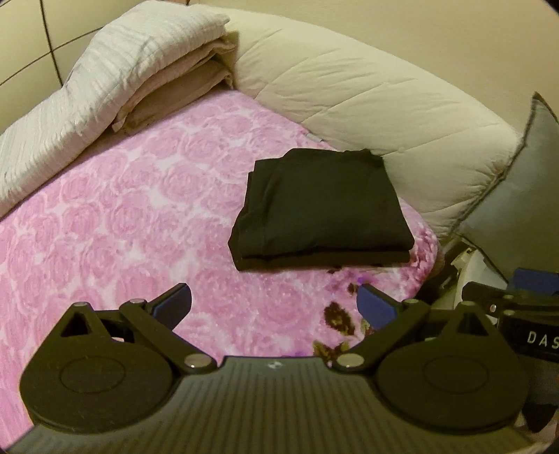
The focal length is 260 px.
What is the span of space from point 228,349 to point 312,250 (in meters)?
0.235

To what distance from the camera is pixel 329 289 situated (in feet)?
1.543

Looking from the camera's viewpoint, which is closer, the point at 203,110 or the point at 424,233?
the point at 424,233

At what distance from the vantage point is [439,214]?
55.0 cm

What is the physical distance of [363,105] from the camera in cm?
57.0

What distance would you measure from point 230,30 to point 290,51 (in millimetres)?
294

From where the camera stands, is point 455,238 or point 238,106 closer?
point 455,238

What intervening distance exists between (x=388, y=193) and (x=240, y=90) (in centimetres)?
65.1

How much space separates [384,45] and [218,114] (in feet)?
1.857

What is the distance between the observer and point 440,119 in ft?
1.566

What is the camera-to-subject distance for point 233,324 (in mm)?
432

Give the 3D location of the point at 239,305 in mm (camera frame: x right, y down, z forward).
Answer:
(-73, 131, 455)

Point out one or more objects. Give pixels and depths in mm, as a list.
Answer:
- cream quilted duvet [367,101]: 560 mm
- pink floral blanket [115,224]: 552 mm
- black garment [320,210]: 505 mm

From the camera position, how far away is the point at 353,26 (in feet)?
1.853

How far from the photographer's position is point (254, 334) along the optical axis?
0.420 meters

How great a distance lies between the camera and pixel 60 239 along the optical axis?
0.515m

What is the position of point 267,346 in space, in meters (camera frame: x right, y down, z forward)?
(-0.021, 0.191, 0.406)
